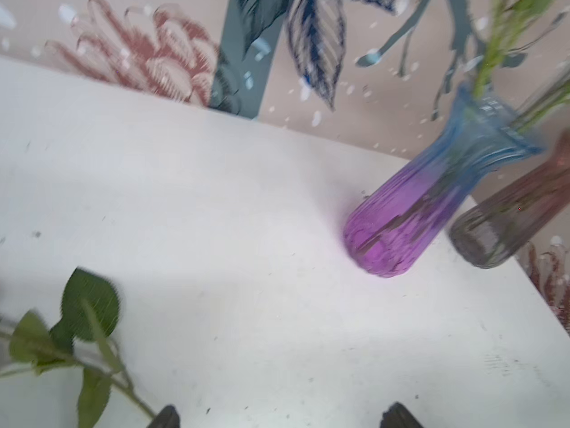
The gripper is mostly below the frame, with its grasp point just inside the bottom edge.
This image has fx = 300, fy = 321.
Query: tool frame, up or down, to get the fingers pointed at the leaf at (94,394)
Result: Down.
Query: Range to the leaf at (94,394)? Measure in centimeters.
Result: 22.3 cm.
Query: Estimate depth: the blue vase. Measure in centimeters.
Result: 37.0 cm.
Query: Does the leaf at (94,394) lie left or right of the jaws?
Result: Left.
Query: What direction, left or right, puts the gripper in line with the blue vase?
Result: Right.
